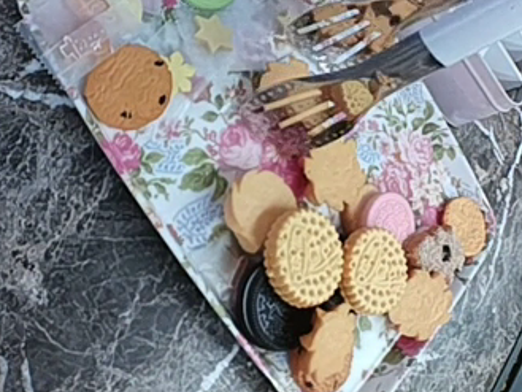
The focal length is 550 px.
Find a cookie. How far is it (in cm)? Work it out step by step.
Position in the image: (307, 256)
Edges: (303, 208), (303, 307)
Size in pixels = 307 - 208 = 99 px
Physical size ~ 4.7 cm
Depth = focal length * physical size / size in pixels = 550 * 4.7 / 99 = 26.1 cm
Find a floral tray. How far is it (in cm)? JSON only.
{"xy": [234, 153], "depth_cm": 28.0}
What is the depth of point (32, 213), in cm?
22.3
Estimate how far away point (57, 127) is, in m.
0.24
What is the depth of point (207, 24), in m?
0.29
